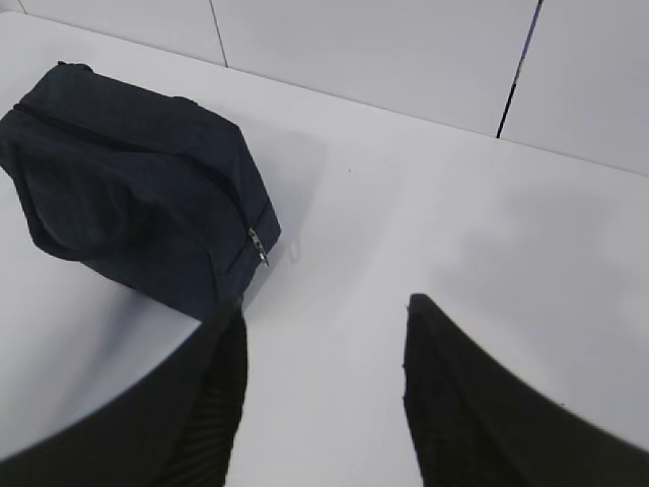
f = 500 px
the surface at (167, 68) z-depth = 739 millimeters.
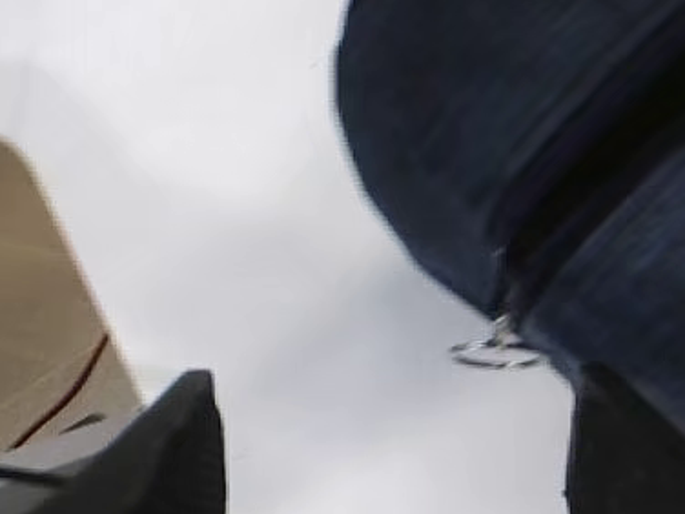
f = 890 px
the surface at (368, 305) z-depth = 378 millimeters.
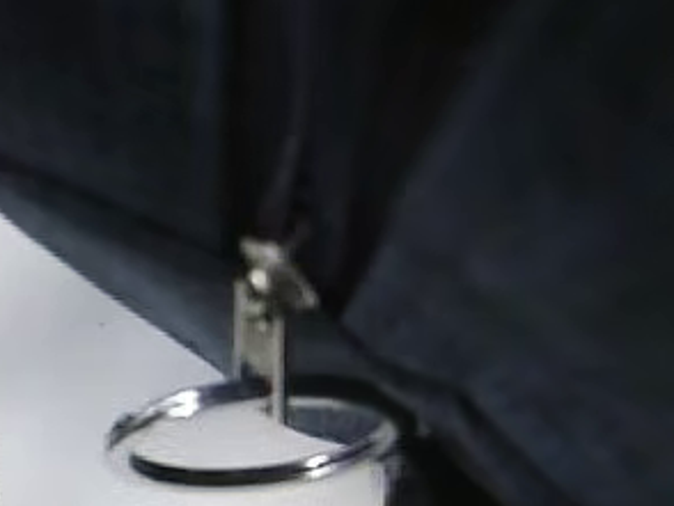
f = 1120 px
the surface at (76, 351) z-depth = 214 millimeters.
